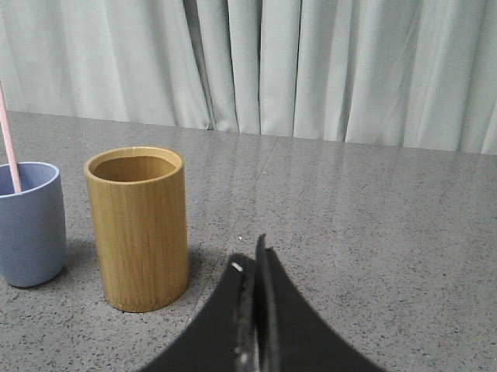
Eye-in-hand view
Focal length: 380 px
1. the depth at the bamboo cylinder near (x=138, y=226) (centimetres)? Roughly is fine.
31 centimetres.
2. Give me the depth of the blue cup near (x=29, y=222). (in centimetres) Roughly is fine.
34 centimetres.
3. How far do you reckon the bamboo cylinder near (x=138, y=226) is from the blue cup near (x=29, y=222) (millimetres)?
109 millimetres.
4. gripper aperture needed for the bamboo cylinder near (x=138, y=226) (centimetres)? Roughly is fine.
8 centimetres.
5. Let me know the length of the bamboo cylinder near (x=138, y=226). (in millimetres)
152 millimetres.
